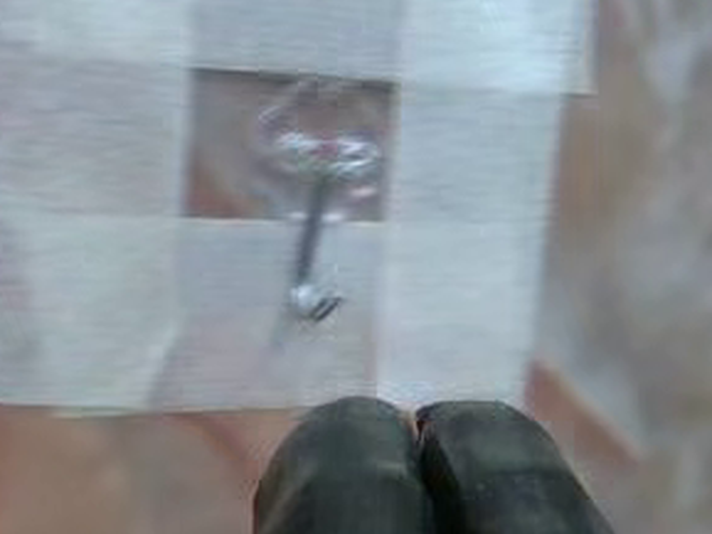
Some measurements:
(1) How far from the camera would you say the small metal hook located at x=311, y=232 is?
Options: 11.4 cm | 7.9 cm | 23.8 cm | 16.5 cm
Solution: 16.5 cm
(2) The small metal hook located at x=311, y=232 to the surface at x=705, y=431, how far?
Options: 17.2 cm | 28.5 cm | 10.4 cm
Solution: 10.4 cm
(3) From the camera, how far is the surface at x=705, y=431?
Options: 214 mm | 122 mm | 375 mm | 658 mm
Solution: 214 mm
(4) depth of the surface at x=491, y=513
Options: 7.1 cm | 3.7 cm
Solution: 7.1 cm
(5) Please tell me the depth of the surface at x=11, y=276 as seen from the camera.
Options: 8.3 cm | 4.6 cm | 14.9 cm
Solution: 14.9 cm
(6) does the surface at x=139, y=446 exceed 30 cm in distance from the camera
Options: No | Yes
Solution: No
